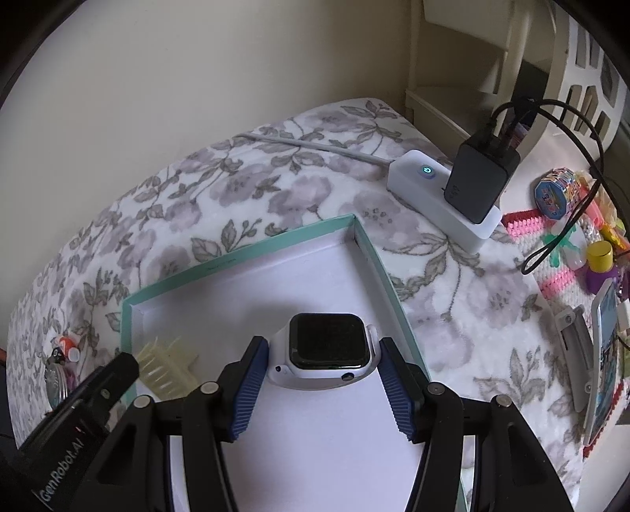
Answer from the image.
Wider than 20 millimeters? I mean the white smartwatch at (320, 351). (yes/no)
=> yes
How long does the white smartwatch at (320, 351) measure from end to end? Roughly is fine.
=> 51 millimeters
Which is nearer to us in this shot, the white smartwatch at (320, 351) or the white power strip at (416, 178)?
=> the white smartwatch
